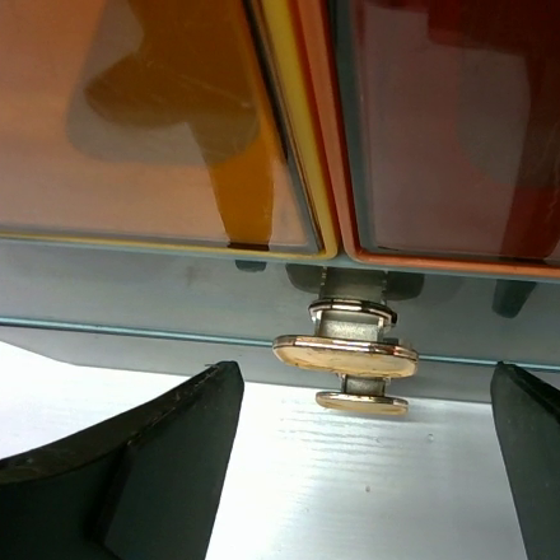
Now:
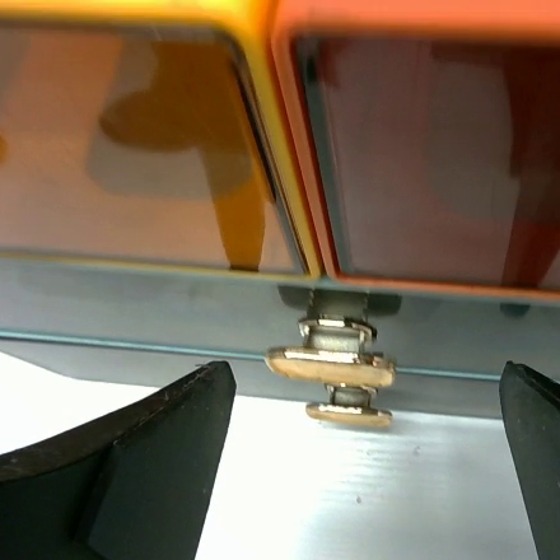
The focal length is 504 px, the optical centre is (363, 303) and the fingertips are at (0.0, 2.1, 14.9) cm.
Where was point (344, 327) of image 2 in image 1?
[361, 312]
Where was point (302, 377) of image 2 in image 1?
[313, 366]
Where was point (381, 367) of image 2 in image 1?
[402, 357]
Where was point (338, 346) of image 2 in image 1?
[354, 333]
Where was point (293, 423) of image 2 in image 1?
[301, 410]
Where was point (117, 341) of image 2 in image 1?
[113, 327]
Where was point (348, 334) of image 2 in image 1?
[365, 319]
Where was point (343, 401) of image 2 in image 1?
[355, 389]
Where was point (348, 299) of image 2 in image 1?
[364, 279]
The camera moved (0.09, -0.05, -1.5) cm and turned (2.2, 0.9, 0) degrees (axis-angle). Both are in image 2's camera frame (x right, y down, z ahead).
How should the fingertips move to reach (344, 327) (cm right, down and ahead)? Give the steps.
In image 1: (361, 312)
Lens distortion: small
Without the rotation = (361, 312) rotated by (-2.2, -0.9, 0) degrees = (353, 331)
Disparity in x = 353 - 344 = 9 px, too small to triangulate
Depth ≈ 14.6 cm
Right of the camera = (x - centre x) · depth / focal length = (344 - 363) · 14.6 / 504 = -0.6 cm
Down from the camera = (y - centre y) · depth / focal length = (327 - 303) · 14.6 / 504 = 0.7 cm
From the fingertips = (right, down, depth) - fingertips = (-0.6, 0.7, 14.6) - (0.0, 2.1, 14.9) = (-0.6, -1.4, -0.3) cm
Would the fingertips close on that exact spot? maybe
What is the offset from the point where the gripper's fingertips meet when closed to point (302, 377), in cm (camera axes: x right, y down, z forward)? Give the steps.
In image 1: (313, 366)
Lens distortion: small
Without the rotation = (313, 366) rotated by (-2.2, -0.9, 0) degrees = (305, 386)
Disparity in y = 386 - 377 = 9 px, too small to triangulate
Depth ≈ 15.6 cm
Right of the camera = (x - centre x) · depth / focal length = (302 - 363) · 15.6 / 504 = -1.9 cm
Down from the camera = (y - centre y) · depth / focal length = (377 - 303) · 15.6 / 504 = 2.3 cm
From the fingertips = (right, down, depth) - fingertips = (-1.9, 2.3, 15.6) - (0.0, 2.1, 14.9) = (-1.9, 0.2, 0.7) cm
Would the fingertips close on that exact spot? yes
